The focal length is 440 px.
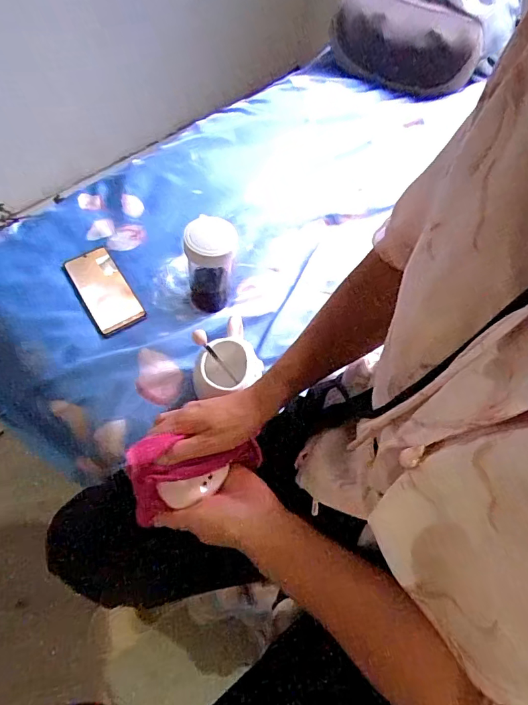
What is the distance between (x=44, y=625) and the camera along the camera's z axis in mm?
945

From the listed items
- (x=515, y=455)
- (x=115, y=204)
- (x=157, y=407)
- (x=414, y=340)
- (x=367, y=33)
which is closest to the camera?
(x=515, y=455)

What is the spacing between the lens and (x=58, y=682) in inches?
34.66

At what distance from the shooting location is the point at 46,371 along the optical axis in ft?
2.040

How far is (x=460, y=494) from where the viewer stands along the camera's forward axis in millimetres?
226

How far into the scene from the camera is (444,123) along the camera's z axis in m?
0.961

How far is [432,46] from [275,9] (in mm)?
374

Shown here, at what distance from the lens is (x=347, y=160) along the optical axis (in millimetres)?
896

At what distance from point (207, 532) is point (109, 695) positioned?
736mm

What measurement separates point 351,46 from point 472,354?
1.042 meters

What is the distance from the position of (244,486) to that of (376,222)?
0.558 m

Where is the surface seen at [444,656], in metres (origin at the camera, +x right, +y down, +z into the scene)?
(0.122, 0.206, 0.297)

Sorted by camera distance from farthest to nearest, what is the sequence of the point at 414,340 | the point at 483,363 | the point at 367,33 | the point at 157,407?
the point at 367,33, the point at 157,407, the point at 414,340, the point at 483,363

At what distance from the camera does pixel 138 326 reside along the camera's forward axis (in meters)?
0.663

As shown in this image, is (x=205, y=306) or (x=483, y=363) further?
(x=205, y=306)

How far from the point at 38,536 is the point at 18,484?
0.143 meters

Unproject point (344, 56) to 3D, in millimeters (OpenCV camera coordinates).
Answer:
(185, -680, 1009)

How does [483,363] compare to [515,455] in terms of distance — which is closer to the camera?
[515,455]

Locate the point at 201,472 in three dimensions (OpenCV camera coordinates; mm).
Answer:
(-64, 125, 455)

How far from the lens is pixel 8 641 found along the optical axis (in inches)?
35.83

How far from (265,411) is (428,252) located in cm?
24.3

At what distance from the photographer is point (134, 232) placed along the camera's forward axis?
29.41 inches

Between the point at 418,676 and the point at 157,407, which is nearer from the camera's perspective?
the point at 418,676
